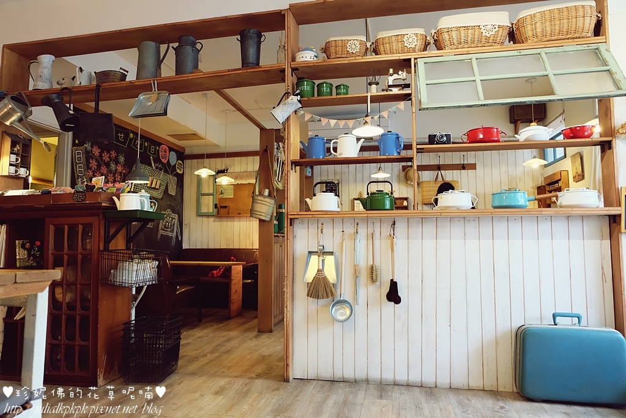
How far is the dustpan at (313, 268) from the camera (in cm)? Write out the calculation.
Edge pixels: (303, 275), (337, 275)
True size: about 23.4 cm
Size in the image = 337 - 303 = 34 px
Focal length: about 420 px
Depth = focal length * true size / size in the image = 420 * 23.4 / 34 = 289.1 cm
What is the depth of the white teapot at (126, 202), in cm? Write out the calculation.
Edge pixels: (113, 199), (140, 198)
True size: about 19.0 cm
Size in the image = sqrt((140 - 113)^2 + (199 - 198)^2) = 27 px
Depth = focal length * true size / size in the image = 420 * 19.0 / 27 = 295.6 cm
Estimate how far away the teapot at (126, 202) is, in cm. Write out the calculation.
Edge pixels: (113, 199), (141, 198)
True size: about 19.4 cm
Size in the image = sqrt((141 - 113)^2 + (199 - 198)^2) = 28 px
Depth = focal length * true size / size in the image = 420 * 19.4 / 28 = 291.0 cm
